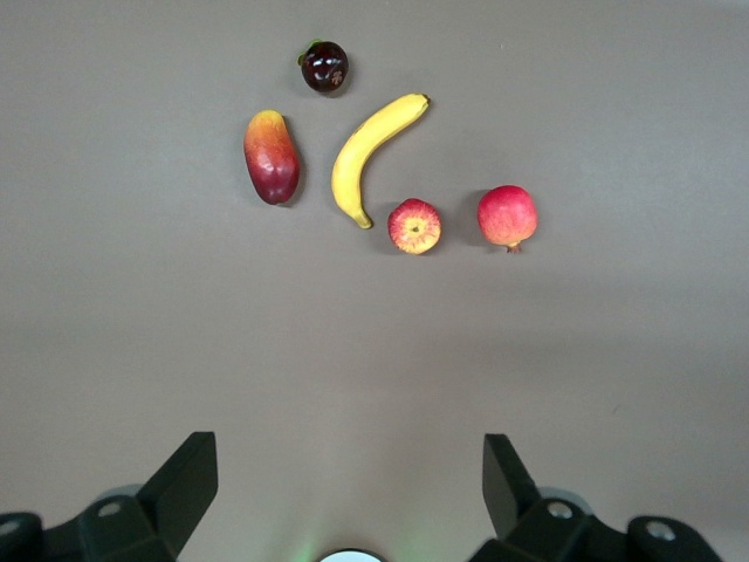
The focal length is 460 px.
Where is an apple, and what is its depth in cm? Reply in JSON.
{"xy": [414, 227], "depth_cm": 58.0}
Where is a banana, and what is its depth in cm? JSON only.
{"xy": [368, 153], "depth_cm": 59.7}
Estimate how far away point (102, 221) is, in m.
0.658
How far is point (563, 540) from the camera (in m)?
0.094
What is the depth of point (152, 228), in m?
0.657
